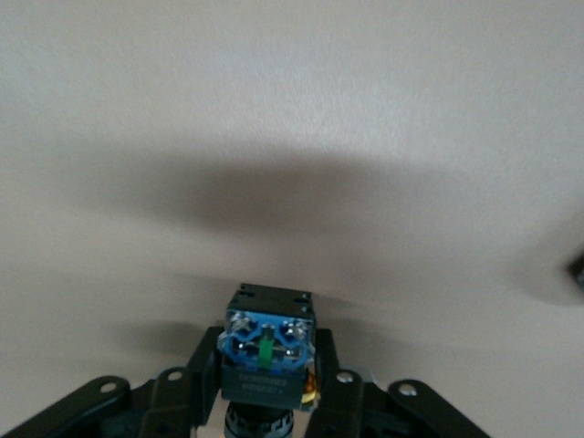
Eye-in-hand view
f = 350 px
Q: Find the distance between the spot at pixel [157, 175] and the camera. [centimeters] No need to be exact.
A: The camera is 15 cm from the spot at pixel [157, 175].
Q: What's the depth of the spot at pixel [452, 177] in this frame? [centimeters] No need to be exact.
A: 15 cm or so.
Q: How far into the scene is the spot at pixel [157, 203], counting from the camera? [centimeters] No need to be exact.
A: The camera is 15 cm from the spot at pixel [157, 203].
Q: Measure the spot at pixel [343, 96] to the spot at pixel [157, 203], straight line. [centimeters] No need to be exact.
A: ~9 cm
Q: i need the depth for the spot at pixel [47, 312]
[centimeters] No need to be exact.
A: 16 cm, roughly.
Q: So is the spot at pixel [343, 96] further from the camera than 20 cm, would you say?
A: No.
